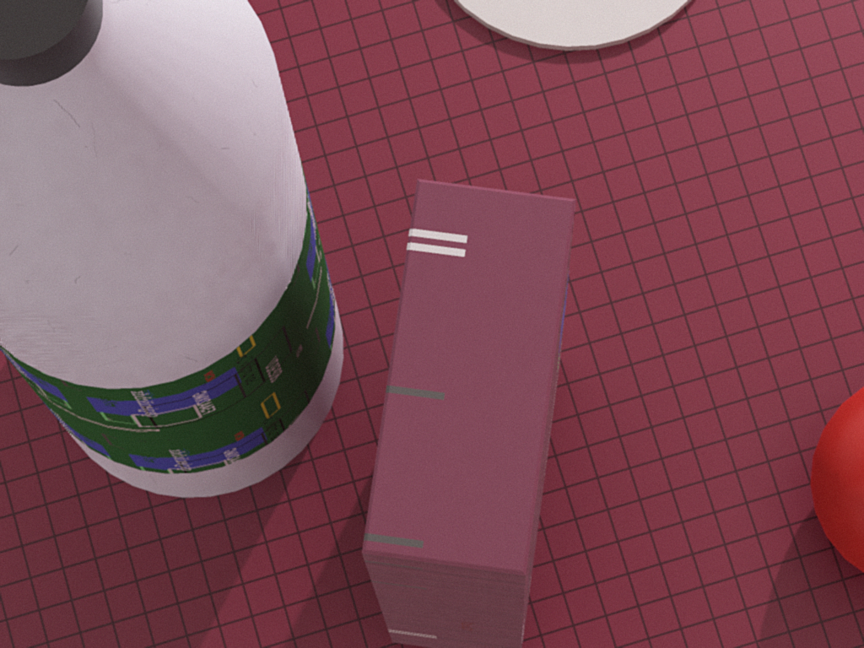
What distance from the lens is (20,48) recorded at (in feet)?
1.64

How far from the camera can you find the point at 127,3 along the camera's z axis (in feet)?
1.75

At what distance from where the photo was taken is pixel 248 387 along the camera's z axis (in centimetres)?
68.5

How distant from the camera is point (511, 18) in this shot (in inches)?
32.34

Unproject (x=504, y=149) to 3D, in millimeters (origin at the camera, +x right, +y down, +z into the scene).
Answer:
(22, -52, 816)

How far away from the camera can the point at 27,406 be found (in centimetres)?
80.2

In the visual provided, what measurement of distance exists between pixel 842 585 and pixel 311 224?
8.34 inches

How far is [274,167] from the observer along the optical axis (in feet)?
1.90

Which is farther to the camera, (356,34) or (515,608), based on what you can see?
(356,34)

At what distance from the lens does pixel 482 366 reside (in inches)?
24.39

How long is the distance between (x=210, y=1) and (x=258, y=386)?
150 millimetres

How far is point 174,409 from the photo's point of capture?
673 millimetres

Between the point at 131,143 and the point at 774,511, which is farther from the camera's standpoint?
the point at 774,511

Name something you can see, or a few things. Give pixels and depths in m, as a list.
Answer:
- box [468, 415]: 0.617 m

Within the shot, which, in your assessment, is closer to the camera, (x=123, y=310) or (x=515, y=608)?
(x=123, y=310)

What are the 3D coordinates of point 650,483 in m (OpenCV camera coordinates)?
(0.064, 0.046, 0.792)

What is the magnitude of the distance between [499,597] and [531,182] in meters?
0.19

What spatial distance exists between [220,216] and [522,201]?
9.0 cm
